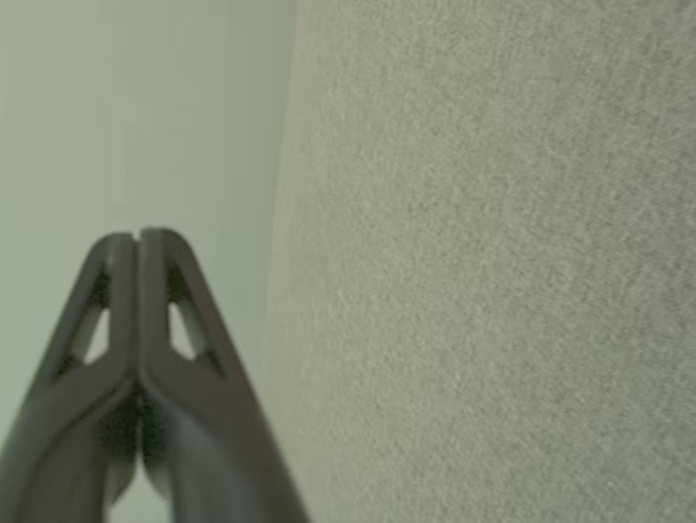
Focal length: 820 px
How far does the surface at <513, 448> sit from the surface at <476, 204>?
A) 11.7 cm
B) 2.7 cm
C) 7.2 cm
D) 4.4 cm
C)
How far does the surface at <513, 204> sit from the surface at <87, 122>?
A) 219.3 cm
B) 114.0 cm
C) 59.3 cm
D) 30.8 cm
C)
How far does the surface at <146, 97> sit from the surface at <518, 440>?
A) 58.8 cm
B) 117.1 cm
A)
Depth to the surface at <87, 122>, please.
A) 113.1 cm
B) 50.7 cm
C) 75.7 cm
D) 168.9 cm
C)
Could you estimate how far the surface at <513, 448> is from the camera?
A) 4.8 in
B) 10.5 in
B)
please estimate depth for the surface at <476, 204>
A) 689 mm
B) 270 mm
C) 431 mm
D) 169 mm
B)
